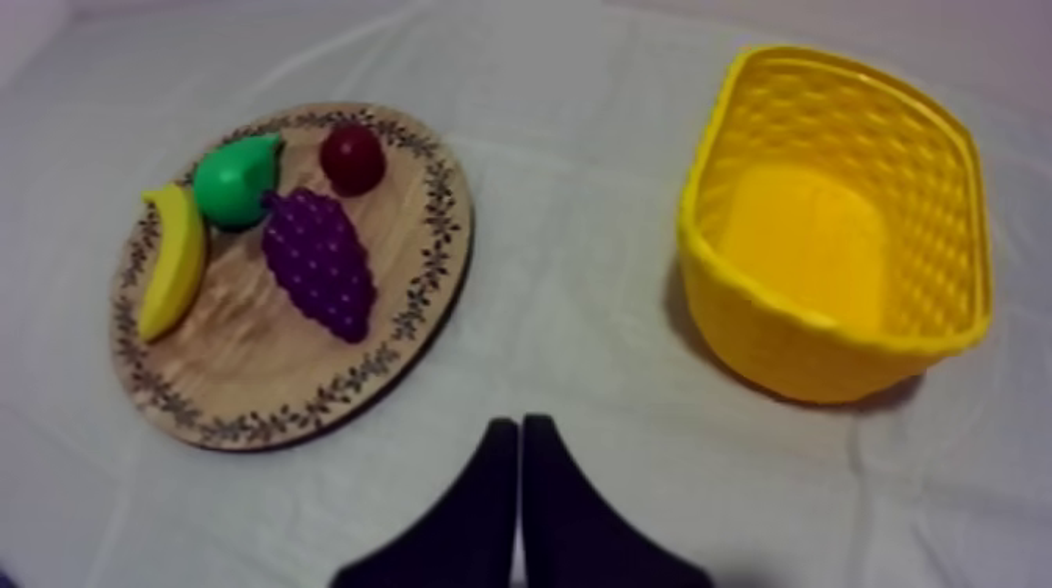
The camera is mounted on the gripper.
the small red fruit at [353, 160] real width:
4.6 centimeters.
